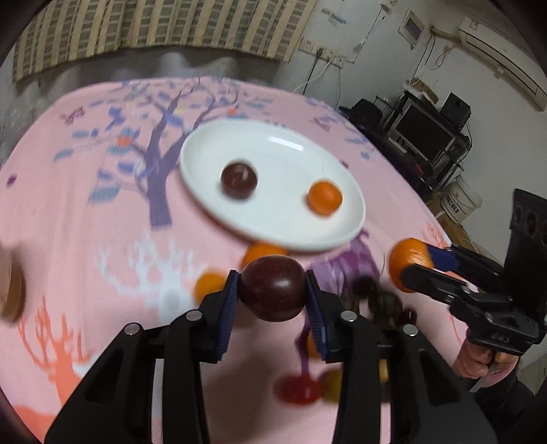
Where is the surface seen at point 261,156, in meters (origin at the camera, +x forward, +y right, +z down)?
(0.312, -0.015, -0.105)

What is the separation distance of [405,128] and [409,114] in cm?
12.2

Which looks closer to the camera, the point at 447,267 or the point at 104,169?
the point at 447,267

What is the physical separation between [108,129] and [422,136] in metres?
1.661

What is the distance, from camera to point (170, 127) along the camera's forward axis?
294 mm

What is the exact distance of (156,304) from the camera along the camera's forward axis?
14.4cm

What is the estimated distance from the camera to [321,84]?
1.049 meters

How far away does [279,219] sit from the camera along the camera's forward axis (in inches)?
9.50

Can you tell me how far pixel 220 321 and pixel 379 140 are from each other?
1242 mm

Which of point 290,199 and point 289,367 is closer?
point 289,367

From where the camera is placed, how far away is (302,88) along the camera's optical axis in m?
1.034

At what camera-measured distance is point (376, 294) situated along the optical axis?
206 millimetres

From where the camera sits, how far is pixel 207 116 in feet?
1.147

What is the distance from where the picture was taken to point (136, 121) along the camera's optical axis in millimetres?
279

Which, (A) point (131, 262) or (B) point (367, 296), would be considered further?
(B) point (367, 296)

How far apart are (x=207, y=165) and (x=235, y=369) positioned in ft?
0.751

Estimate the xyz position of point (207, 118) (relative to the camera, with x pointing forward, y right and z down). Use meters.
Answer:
(0.346, -0.119, -0.201)
